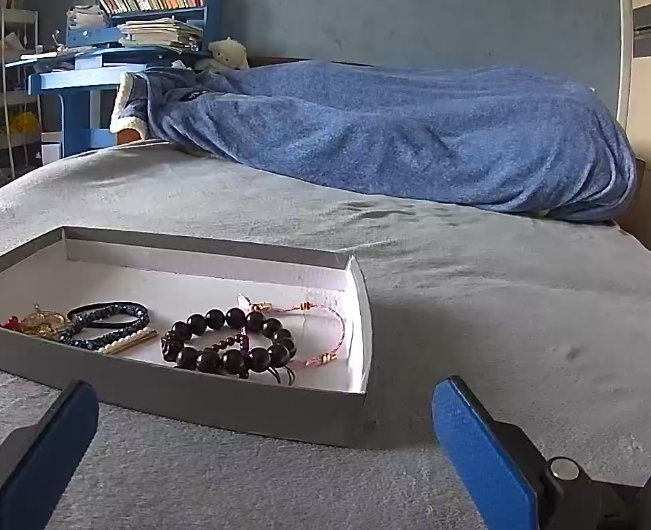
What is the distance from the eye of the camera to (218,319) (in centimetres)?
28.8

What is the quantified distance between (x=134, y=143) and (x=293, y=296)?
79.7 centimetres

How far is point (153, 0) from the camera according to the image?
143.3 cm

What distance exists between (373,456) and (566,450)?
0.411ft

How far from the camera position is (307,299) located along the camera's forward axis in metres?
0.349

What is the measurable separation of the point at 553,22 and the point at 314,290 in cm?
188.0

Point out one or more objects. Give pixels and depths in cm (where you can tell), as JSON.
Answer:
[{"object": "blue blanket", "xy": [403, 136], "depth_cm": 95.5}, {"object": "pink cord bracelet", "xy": [325, 330]}]

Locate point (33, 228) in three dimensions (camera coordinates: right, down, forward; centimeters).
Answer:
(-37.0, -4.9, 44.0)

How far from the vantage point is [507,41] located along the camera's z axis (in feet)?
4.984

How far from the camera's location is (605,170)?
79.5 cm

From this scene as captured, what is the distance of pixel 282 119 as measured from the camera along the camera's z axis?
1021 mm

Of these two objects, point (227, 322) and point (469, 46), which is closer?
point (227, 322)

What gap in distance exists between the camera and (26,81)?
164.5 cm

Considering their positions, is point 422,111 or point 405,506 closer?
point 405,506

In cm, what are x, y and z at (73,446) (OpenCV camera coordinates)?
(-6.0, 4.5, 8.2)

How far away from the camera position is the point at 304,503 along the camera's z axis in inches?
6.53

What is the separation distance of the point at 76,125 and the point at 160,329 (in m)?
1.917

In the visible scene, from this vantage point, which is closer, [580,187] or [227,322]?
[227,322]
